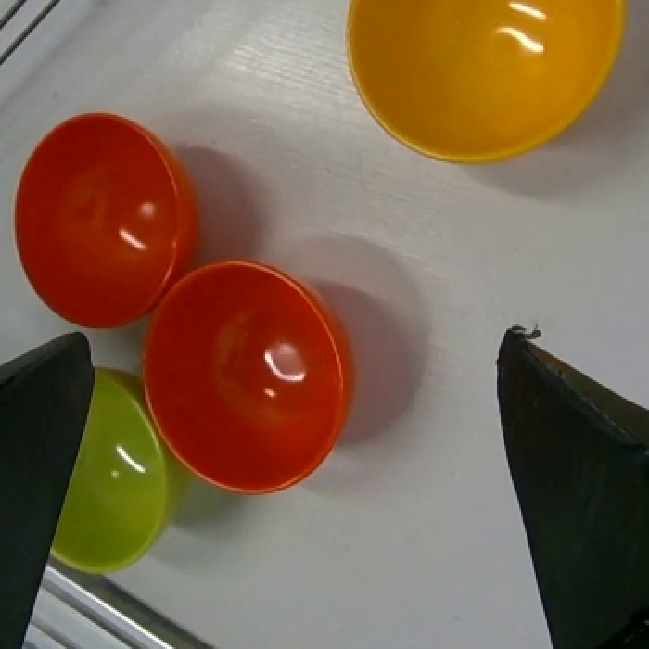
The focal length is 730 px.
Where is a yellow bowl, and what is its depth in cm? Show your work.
Pixel: (484, 19)
Edges: (349, 21), (622, 21)
Size in the image = 622 - 349 = 273 px
Physical size ≈ 11.0 cm
Distance = focal length * physical size / size in the image = 730 * 11.0 / 273 = 29.4 cm
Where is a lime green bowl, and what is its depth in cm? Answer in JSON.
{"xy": [127, 486], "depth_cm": 41.6}
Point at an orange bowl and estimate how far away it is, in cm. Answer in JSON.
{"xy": [106, 223], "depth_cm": 41.6}
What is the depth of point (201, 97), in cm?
41.2
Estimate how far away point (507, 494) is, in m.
0.35
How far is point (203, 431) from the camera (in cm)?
36.9
